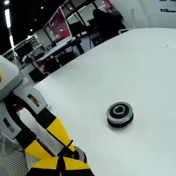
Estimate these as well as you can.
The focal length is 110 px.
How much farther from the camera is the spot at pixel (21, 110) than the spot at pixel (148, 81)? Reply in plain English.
Compared with the spot at pixel (148, 81), the spot at pixel (21, 110) is farther from the lens by 12.0 cm.
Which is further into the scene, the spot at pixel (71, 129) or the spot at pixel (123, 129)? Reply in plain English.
Measured from the camera, the farther of the spot at pixel (71, 129) and the spot at pixel (123, 129) is the spot at pixel (71, 129).
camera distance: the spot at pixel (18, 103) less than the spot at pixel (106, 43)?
Yes
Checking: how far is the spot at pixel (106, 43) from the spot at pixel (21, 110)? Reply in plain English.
The straight-line distance between the spot at pixel (106, 43) and the spot at pixel (21, 110) is 63.3 cm.
